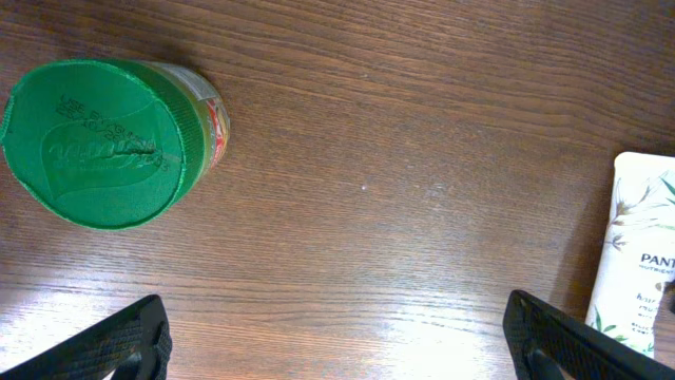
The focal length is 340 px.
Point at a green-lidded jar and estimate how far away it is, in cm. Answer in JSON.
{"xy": [116, 127], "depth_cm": 12.7}
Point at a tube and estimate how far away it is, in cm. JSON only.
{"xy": [636, 269], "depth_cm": 23.5}
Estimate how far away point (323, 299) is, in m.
0.255
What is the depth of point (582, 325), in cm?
7.5
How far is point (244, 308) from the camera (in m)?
0.252
